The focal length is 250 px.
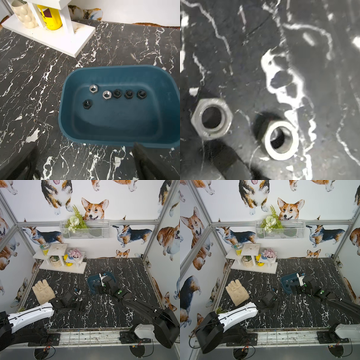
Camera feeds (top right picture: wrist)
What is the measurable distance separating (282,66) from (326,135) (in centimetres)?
5.7

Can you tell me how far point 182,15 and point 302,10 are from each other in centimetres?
8.7

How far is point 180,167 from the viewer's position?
0.154 metres

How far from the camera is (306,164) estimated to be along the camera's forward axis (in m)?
0.185

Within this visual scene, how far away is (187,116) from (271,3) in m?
0.094

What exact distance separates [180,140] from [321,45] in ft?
0.388

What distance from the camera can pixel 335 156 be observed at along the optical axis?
19.3cm

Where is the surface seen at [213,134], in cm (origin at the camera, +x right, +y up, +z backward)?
(-3.5, -2.5, -15.0)

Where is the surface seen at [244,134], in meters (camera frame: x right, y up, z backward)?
(-0.018, -0.028, -0.169)

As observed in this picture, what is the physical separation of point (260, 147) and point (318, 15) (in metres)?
0.100

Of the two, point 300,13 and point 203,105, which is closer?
point 203,105

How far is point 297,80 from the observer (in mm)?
184

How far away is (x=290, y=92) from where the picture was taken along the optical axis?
182 mm

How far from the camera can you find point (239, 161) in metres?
0.144

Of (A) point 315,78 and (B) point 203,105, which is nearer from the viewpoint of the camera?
(B) point 203,105

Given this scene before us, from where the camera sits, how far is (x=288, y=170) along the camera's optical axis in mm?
180

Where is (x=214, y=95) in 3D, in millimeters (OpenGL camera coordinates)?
(-38, -3, -162)

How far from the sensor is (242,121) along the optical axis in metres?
0.169

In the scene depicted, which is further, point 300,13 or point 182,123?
point 300,13

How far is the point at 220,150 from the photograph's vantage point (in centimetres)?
16.3

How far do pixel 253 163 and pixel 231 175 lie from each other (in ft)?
0.099
